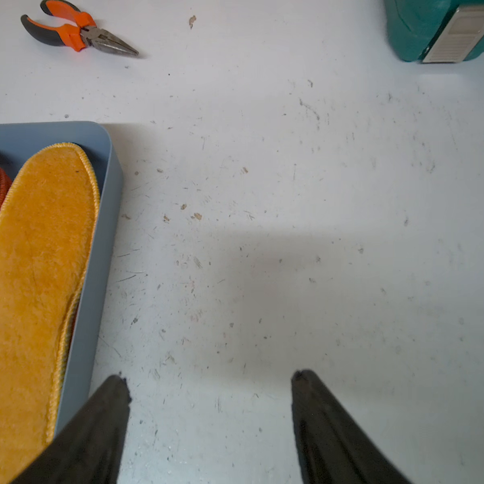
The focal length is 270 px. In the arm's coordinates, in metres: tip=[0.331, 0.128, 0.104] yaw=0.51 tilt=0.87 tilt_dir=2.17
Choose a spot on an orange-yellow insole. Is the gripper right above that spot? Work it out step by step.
Orange-yellow insole: at (47, 219)
Going straight down, the gripper lands at: (220, 378)
Error right in the image ≈ -0.124 m
Error up in the image ≈ 0.097 m
Image right, in the arm's axes = (cos(yaw), sin(yaw)) = (cos(0.51), sin(0.51)) = (0.873, 0.488)
Image up, in the arm's axes = (-sin(yaw), cos(yaw)) = (-0.488, 0.873)
Move = error right × image right + error up × image up = -0.124 × (0.873, 0.488) + 0.097 × (-0.488, 0.873) = (-0.156, 0.024) m
Target = tip + move = (0.331, 0.128) + (-0.156, 0.024) = (0.175, 0.152) m
Length of the move = √((-0.156)² + 0.024²) = 0.158 m
Lined up (within 0.02 m)? 0.158 ≥ 0.02, so no
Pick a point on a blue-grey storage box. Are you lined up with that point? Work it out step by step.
Blue-grey storage box: at (12, 143)
Going straight down, the gripper lands at: (220, 378)
Error right in the image ≈ -0.179 m
Error up in the image ≈ 0.170 m
Image right, in the arm's axes = (cos(yaw), sin(yaw)) = (cos(0.51), sin(0.51)) = (0.873, 0.488)
Image up, in the arm's axes = (-sin(yaw), cos(yaw)) = (-0.488, 0.873)
Move = error right × image right + error up × image up = -0.179 × (0.873, 0.488) + 0.170 × (-0.488, 0.873) = (-0.239, 0.061) m
Target = tip + move = (0.331, 0.128) + (-0.239, 0.061) = (0.092, 0.189) m
Length of the move = √((-0.239)² + 0.061²) = 0.247 m
Lined up (within 0.02 m)? 0.247 ≥ 0.02, so no
